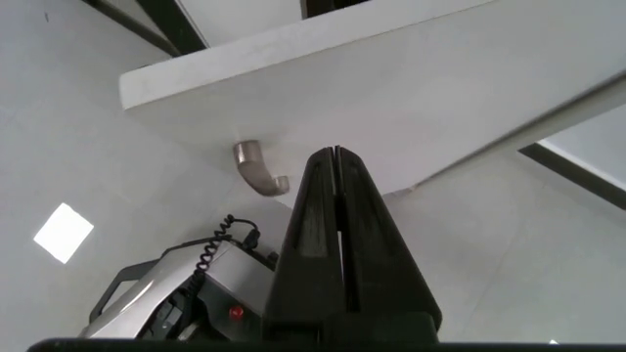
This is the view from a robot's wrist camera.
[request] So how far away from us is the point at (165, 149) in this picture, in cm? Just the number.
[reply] 102.1
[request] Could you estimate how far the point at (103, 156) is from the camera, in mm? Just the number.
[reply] 1043
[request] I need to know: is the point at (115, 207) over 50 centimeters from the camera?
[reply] yep
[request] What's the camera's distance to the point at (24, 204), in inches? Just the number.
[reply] 41.7
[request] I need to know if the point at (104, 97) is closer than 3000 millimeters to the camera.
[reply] yep
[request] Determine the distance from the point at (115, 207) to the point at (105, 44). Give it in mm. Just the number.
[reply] 564
